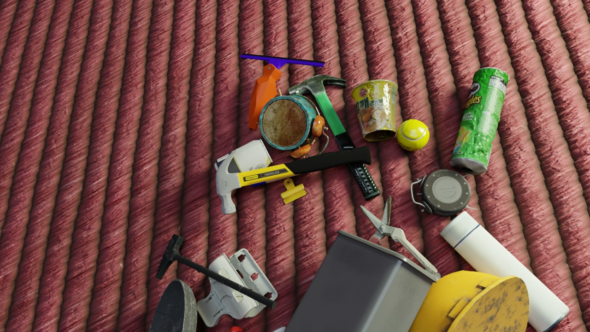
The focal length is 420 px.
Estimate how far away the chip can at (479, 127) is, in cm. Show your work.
Edge pixels: (493, 67), (467, 172)
Real span across the line of sight: about 22.2 cm
Apparent span = sqrt((493 - 467)^2 + (172 - 67)^2) = 108 px
Distance = focal length * real span / apparent span = 420 * 22.2 / 108 = 86.3 cm
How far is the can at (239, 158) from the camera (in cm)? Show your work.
Edge pixels: (215, 169), (265, 146)
Real span across the line of sight: about 11.9 cm
Apparent span = sqrt((265 - 215)^2 + (169 - 146)^2) = 55 px
Distance = focal length * real span / apparent span = 420 * 11.9 / 55 = 90.9 cm
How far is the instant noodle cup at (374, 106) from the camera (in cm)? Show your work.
Edge pixels: (375, 79), (375, 141)
Real span across the line of sight: about 13.3 cm
Apparent span = 141 - 79 = 62 px
Distance = focal length * real span / apparent span = 420 * 13.3 / 62 = 90.1 cm
